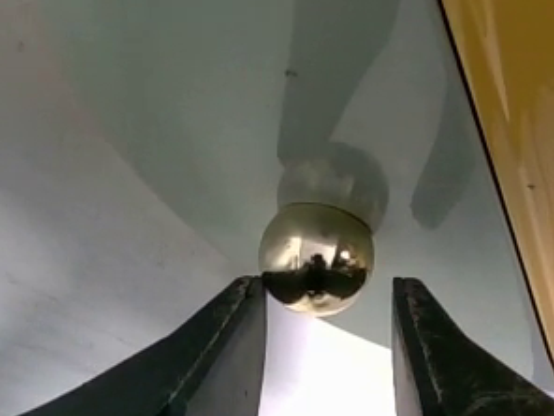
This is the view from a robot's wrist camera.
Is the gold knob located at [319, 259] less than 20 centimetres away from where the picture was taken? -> yes
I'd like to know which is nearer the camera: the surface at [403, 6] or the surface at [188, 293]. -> the surface at [403, 6]
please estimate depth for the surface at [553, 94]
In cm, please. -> 9.6 centimetres
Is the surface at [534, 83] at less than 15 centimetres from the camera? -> yes
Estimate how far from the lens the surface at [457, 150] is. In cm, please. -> 11.4 centimetres
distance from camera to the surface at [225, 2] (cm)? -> 10.2 centimetres
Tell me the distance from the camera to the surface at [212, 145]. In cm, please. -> 13.3 centimetres
